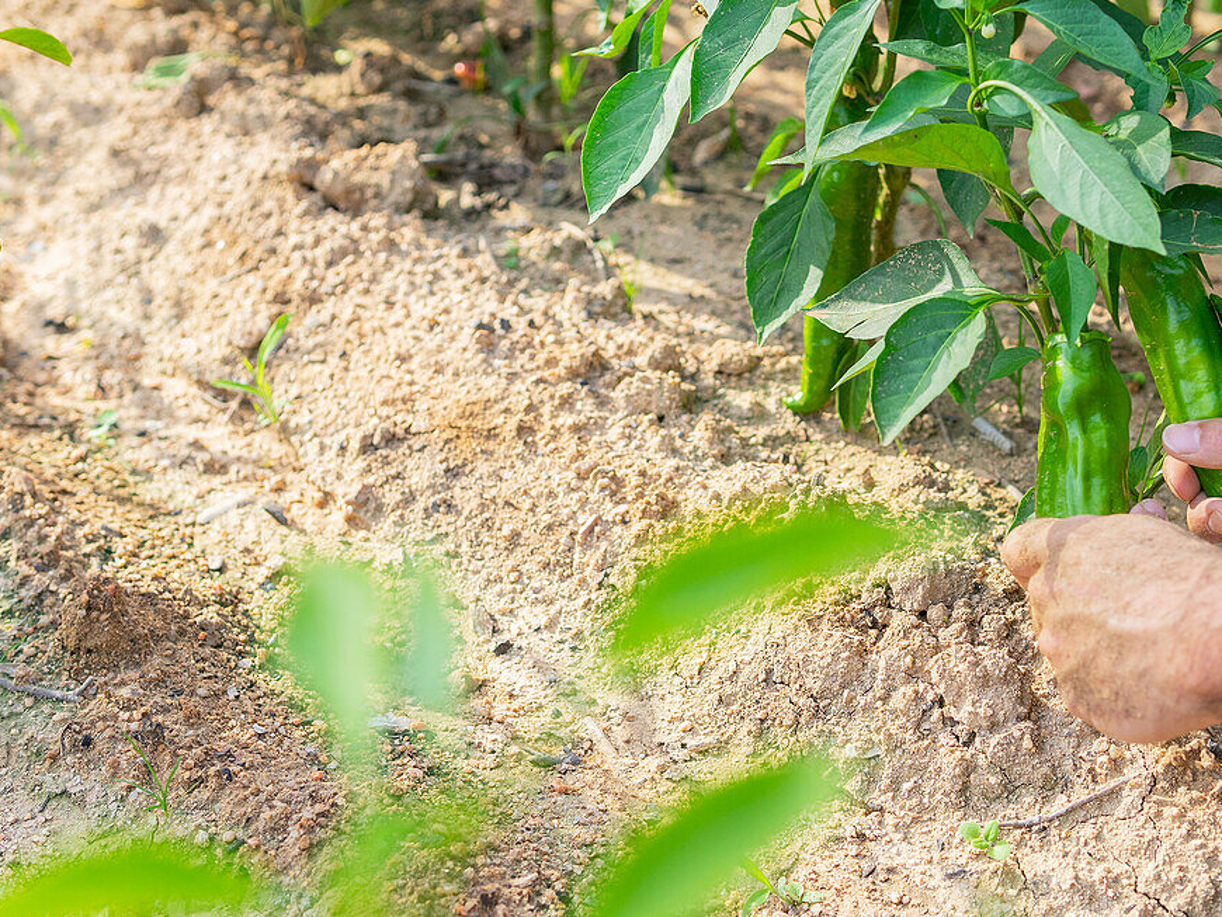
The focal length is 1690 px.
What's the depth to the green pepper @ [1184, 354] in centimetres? approximately 75.1 cm
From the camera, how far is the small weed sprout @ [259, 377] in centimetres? approximately 99.0 cm
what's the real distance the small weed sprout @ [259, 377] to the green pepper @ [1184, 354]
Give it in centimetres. approximately 53.0 cm
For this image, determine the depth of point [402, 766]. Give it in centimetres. approximately 78.2 cm
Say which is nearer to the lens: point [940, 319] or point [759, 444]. point [940, 319]
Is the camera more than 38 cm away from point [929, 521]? yes
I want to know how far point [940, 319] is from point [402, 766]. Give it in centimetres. approximately 32.1 cm
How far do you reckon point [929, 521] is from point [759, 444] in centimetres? approximately 11.6 cm
